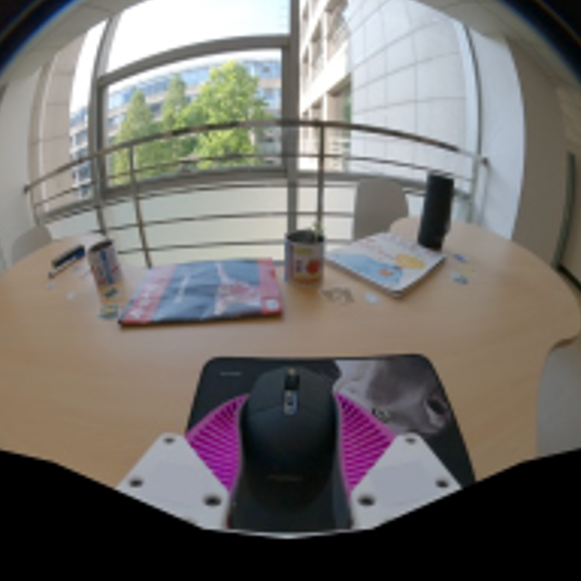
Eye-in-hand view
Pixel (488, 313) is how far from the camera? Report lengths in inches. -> Depth: 16.3 in.
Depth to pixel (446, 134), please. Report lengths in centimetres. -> The camera is 188.0 cm from pixel (446, 134).
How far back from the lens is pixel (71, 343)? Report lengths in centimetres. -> Maybe 32.7 cm.
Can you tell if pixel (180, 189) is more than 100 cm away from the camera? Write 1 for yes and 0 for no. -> 1
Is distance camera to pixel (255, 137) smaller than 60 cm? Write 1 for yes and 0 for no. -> 0
